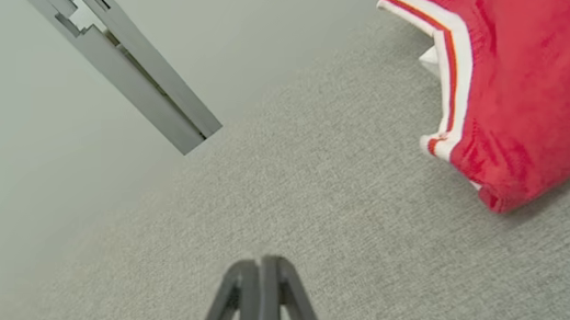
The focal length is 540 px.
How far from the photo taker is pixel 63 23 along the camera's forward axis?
0.692 meters

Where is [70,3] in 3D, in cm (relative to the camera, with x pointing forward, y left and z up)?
(68.3, 26.8, 19.4)

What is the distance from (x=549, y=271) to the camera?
0.189 meters

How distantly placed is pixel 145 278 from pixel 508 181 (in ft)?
0.757

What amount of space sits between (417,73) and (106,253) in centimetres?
26.0

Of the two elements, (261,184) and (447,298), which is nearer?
(447,298)

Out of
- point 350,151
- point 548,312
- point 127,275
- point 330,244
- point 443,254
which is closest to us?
point 548,312

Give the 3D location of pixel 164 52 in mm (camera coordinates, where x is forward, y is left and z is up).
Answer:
(732, 160, 142)

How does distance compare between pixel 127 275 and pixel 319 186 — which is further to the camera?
pixel 127 275

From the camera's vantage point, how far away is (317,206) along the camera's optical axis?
286 mm

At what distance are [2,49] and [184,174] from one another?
1.369 feet

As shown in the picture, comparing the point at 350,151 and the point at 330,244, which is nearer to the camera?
the point at 330,244

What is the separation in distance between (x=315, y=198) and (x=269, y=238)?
0.032 meters

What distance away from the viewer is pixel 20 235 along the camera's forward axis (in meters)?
0.822

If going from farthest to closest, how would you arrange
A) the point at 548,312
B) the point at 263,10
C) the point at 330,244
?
1. the point at 263,10
2. the point at 330,244
3. the point at 548,312

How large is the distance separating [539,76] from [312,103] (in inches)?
7.16

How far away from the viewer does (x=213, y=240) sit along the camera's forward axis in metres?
0.322

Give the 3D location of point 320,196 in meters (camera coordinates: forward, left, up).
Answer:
(0.290, -0.018, -0.020)

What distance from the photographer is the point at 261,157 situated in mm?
363

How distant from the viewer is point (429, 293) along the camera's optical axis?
20.9 centimetres

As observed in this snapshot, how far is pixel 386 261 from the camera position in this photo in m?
0.232

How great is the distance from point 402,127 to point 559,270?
122 millimetres

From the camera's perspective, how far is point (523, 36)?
0.733 ft
